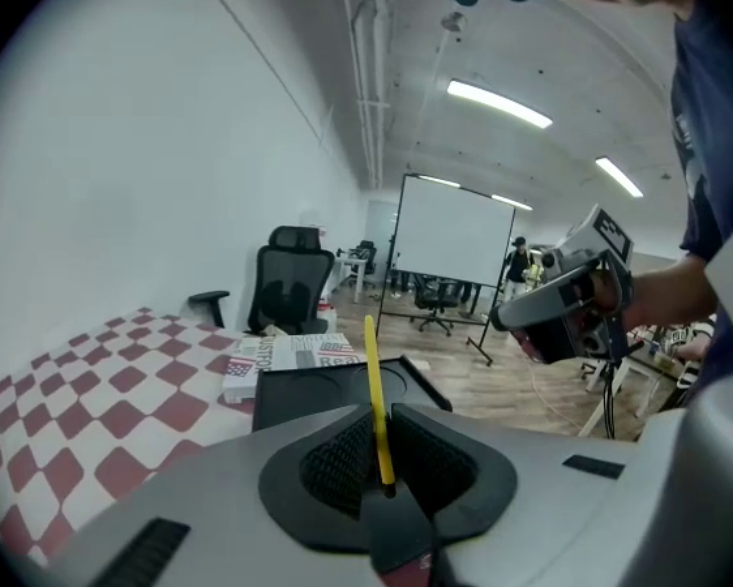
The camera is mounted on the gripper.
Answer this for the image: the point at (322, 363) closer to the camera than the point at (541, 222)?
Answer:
Yep
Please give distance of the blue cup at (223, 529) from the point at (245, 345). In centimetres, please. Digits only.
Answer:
Not in this picture
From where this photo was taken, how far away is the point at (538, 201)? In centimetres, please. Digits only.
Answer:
364.9
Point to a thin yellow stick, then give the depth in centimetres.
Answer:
(376, 389), 10.7 centimetres
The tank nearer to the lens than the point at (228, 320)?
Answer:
Can't see any tank
